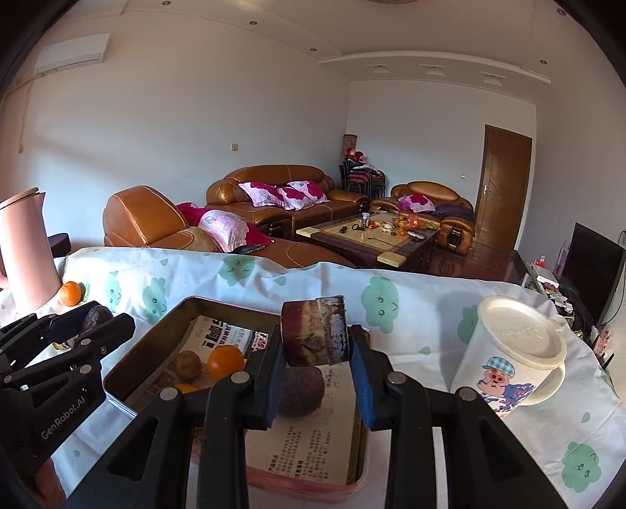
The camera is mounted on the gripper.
hey which is further back, point 229,273 or point 491,257
point 491,257
How much distance separates the camera from point 259,197?
2.27 metres
Farther one, point 167,225 or point 173,183?
point 173,183
Which is closer to where the photo was taken from, point 132,191 or point 423,195?
point 132,191
